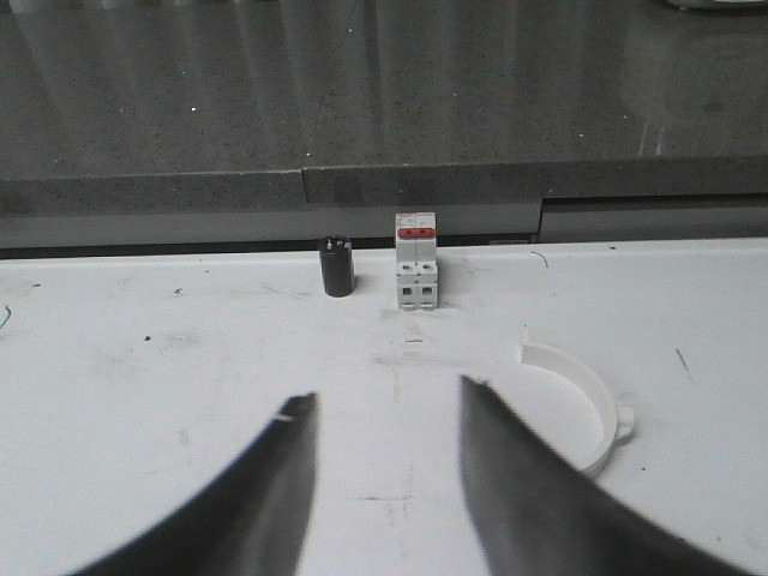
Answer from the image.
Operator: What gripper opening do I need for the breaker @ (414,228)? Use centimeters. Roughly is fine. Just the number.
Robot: 3
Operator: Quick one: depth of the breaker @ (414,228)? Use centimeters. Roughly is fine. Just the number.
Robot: 50
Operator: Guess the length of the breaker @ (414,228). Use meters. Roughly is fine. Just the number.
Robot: 0.08
